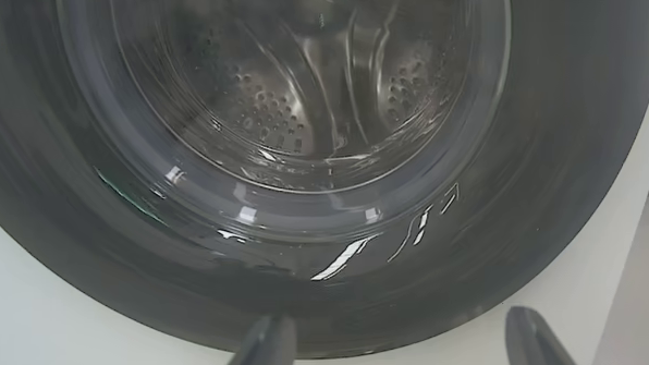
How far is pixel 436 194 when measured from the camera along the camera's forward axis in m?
0.436

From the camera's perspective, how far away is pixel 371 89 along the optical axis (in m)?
0.444

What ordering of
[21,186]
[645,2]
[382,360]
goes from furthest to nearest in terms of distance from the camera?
1. [382,360]
2. [21,186]
3. [645,2]

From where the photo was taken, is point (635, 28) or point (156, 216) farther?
point (156, 216)

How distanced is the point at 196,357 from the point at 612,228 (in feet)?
1.304

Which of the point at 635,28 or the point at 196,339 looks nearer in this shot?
the point at 635,28

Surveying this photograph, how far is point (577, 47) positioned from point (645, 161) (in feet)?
0.466

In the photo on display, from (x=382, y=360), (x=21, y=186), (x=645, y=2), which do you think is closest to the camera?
(x=645, y=2)

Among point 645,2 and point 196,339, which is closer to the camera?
point 645,2

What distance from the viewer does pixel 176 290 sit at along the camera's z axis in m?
0.433

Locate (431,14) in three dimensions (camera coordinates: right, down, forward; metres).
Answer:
(0.079, -0.121, 0.403)

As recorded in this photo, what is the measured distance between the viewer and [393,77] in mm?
436

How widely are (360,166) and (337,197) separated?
0.113 feet

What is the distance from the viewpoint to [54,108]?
16.02 inches

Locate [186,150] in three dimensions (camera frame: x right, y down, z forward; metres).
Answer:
(-0.108, -0.023, 0.460)

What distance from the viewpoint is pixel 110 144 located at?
1.424ft

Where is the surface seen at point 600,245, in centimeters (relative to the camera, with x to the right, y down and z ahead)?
(24.7, 5.4, 44.5)

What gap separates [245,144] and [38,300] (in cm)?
21.8

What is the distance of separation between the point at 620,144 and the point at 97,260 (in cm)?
39.1

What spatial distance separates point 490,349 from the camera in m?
0.494

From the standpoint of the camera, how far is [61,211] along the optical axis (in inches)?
16.37

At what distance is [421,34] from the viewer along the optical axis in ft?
1.357

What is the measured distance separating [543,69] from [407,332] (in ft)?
0.749
